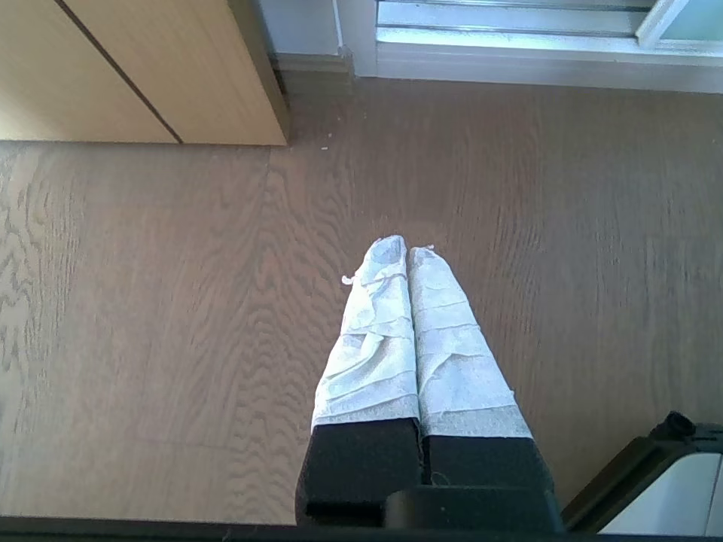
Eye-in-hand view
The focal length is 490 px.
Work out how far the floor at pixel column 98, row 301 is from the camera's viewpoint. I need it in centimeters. 66.6 centimeters
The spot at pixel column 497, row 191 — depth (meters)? 0.691 meters
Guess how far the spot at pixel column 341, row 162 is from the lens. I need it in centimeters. 70.6 centimeters
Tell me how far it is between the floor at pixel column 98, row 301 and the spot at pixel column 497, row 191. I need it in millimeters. 569 millimeters
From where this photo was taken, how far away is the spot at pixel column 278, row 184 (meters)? 0.700 meters
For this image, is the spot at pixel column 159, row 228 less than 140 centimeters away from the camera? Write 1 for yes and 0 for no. 1
